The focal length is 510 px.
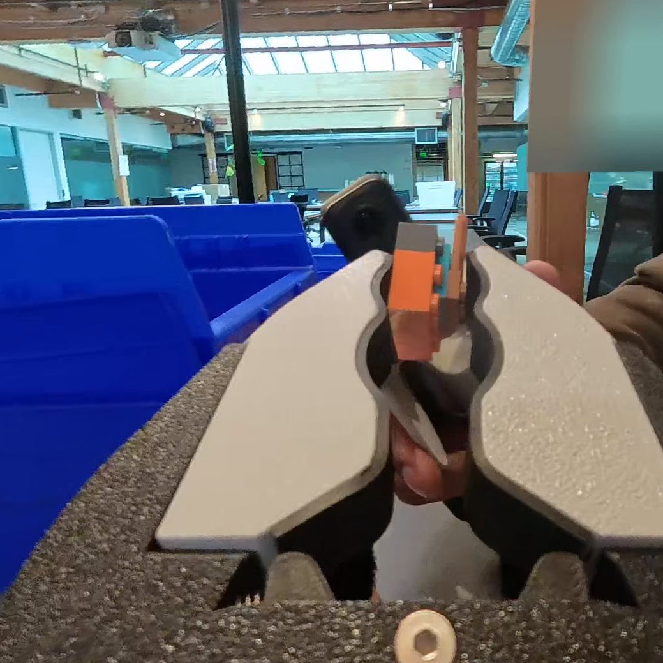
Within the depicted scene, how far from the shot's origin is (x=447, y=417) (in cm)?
23.6

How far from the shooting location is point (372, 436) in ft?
0.256

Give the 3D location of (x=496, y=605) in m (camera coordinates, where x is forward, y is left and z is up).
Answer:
(0.052, -0.018, -0.028)

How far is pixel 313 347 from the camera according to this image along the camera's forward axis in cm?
9.6

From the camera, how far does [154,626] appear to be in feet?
0.203

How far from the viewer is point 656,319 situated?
1.123 feet

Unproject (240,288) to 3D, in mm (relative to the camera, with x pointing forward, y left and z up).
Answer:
(432, 66, 35)

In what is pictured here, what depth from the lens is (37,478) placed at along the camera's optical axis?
0.866 feet

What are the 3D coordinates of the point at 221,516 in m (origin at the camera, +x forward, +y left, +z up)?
(0.071, 0.013, -0.023)

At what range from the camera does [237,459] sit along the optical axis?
0.078 m

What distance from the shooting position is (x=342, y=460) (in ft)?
0.247

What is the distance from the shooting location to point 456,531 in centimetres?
28.5
